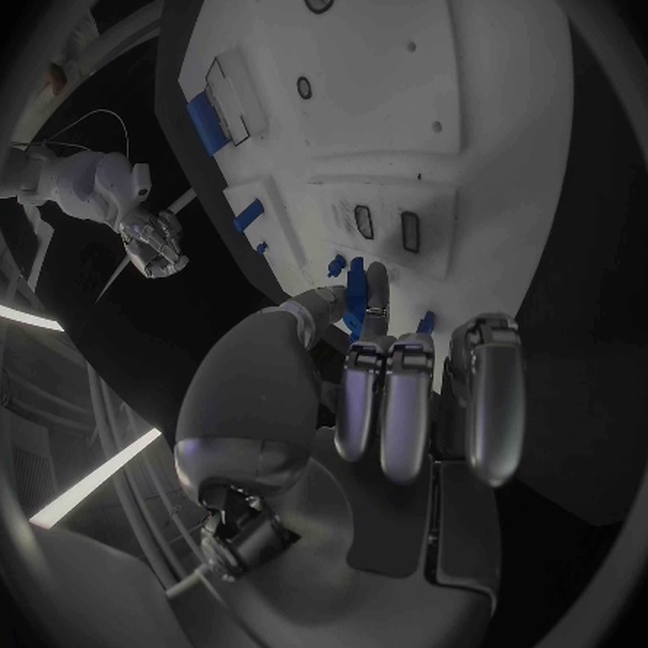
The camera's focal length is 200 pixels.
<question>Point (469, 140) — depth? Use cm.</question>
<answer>5.8 centimeters</answer>
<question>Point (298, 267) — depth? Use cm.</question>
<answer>25.0 centimeters</answer>
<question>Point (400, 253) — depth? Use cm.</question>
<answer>12.4 centimeters</answer>
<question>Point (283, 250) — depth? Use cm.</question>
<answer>24.6 centimeters</answer>
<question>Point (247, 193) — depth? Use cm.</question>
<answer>21.5 centimeters</answer>
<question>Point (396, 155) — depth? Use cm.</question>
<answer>8.9 centimeters</answer>
